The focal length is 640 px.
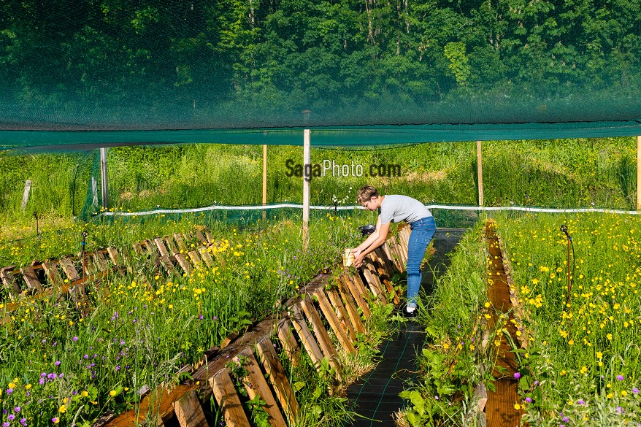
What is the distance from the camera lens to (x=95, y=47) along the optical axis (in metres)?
5.33

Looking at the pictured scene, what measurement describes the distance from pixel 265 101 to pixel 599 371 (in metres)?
3.83

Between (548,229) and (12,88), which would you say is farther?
(548,229)

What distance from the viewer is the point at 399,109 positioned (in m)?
6.04

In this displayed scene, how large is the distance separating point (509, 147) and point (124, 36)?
33.2 feet

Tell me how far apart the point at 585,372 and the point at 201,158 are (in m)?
12.2

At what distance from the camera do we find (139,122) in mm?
6828

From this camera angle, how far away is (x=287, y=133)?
28.0 feet

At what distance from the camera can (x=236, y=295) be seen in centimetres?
411

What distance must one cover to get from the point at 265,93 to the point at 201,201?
306 inches

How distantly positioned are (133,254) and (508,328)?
11.9 feet

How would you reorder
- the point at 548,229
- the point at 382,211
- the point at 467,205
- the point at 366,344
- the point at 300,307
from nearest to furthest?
the point at 300,307 < the point at 366,344 < the point at 382,211 < the point at 548,229 < the point at 467,205

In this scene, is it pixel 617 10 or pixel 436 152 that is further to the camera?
pixel 436 152

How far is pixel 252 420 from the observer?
10.3ft

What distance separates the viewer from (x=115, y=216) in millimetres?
9706

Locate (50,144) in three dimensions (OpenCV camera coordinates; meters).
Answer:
(-3.82, -0.99, 9.17)

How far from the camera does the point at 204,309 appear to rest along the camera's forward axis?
12.6 feet

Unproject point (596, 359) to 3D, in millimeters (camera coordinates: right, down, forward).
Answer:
(1452, 765, 3390)

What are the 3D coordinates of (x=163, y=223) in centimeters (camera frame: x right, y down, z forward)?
(-251, 15, 1039)

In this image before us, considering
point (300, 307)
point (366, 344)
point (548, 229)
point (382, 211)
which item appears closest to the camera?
point (300, 307)

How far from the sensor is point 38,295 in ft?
15.2

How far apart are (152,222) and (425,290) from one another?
460 centimetres

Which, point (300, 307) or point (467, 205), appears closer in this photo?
point (300, 307)
